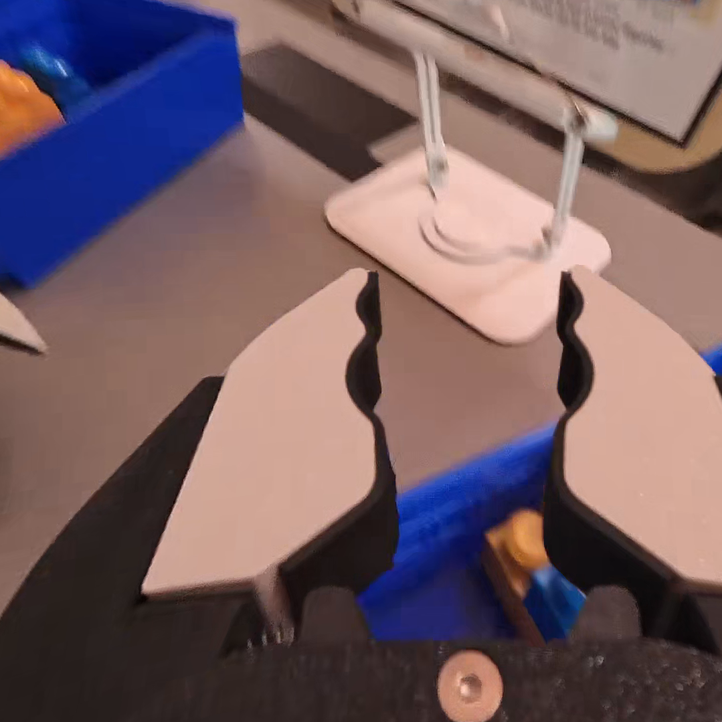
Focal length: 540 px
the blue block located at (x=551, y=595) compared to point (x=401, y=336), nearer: blue block located at (x=551, y=595)
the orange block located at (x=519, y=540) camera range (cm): 25.7
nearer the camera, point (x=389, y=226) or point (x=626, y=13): point (x=626, y=13)
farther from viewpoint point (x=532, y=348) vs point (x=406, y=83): point (x=406, y=83)
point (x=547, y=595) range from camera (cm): 22.9
